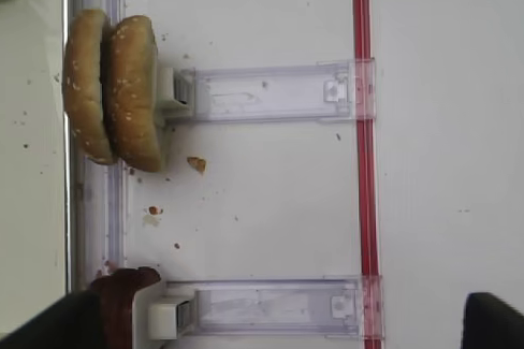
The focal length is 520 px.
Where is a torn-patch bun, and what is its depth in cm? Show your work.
Location: (90, 29)
Edge pixels: (84, 10), (90, 158)
Size in pixels = √((90 − 84)² + (158 − 10)²) = 148 px
Actual size ≈ 7.5 cm
Depth = focal length × actual size / size in pixels = 520 × 7.5 / 148 = 26.4 cm
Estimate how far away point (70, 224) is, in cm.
33.2
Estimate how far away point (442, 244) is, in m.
0.325
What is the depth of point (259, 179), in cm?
33.7
